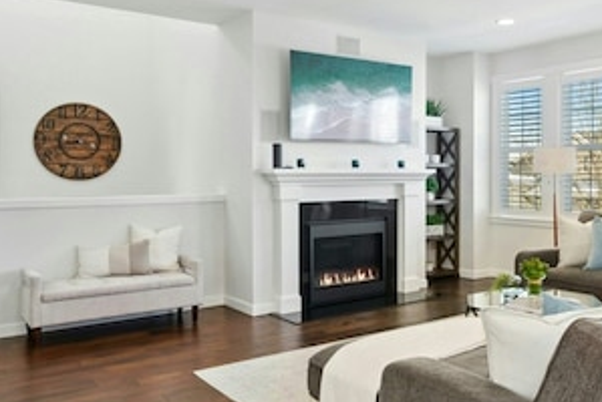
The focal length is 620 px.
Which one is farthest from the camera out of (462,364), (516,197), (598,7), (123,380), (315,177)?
(516,197)

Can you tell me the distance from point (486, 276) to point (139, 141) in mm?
4186

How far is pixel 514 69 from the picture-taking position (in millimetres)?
6886

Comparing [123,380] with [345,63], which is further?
[345,63]

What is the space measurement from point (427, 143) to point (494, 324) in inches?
226

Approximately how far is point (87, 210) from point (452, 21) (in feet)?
11.8

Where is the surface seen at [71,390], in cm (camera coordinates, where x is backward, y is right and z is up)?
(-402, -130, -111)

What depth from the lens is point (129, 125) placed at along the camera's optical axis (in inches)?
281

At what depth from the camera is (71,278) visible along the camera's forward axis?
560 centimetres

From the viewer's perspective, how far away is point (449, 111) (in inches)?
293

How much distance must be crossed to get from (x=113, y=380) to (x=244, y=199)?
82.7 inches

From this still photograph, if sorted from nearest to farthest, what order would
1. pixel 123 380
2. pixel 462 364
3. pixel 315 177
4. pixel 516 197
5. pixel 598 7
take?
1. pixel 462 364
2. pixel 123 380
3. pixel 598 7
4. pixel 315 177
5. pixel 516 197

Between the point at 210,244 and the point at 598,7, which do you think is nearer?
the point at 598,7

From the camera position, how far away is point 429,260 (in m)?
7.51

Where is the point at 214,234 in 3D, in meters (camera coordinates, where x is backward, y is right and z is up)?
(-6.19, -0.77, -0.31)

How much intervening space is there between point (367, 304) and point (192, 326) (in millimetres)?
1607

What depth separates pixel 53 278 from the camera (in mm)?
5589

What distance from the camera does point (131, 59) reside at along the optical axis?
7114 mm

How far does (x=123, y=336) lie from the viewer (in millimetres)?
5235

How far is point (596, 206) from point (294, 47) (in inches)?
135

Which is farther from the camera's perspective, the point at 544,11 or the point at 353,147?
the point at 353,147

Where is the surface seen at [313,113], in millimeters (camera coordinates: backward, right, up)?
(-5779, 138, 807)

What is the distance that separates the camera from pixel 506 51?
22.8 feet
